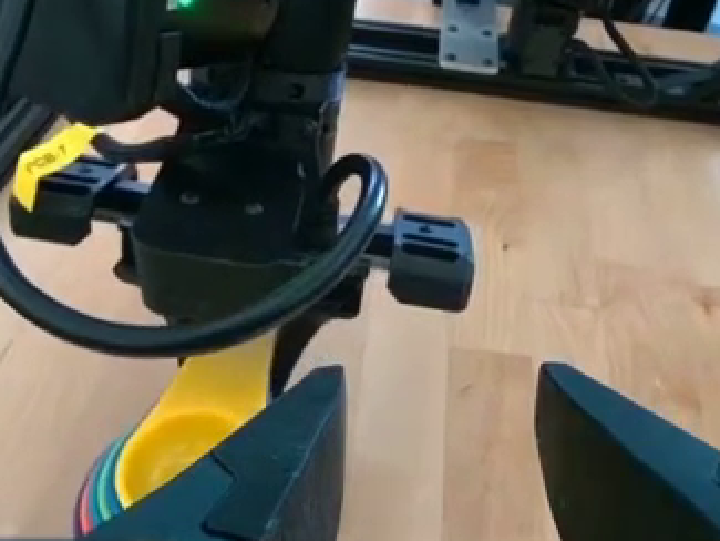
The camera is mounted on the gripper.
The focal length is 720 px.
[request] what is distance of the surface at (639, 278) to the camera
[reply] Its depth is about 45.7 cm.
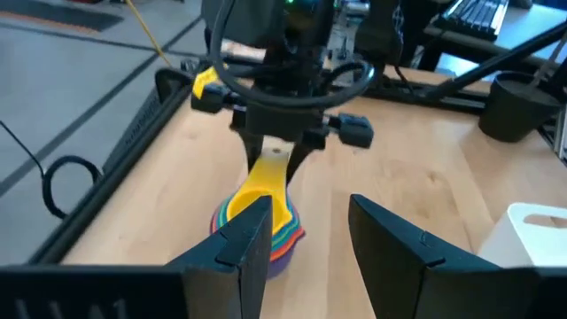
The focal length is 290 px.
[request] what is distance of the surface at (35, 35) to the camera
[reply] Its depth is about 252.6 cm.
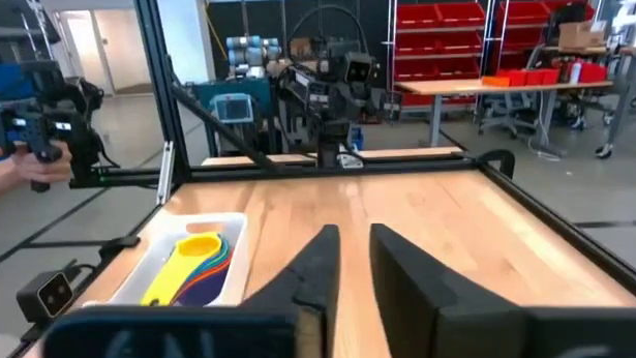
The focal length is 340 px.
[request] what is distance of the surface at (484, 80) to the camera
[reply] Its depth is about 297.1 cm.
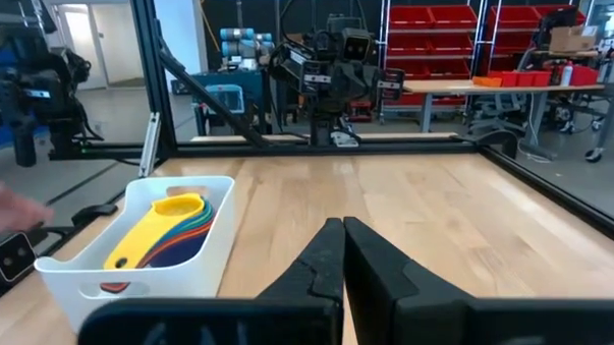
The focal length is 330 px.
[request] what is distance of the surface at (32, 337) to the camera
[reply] Its depth is about 26.1 cm.
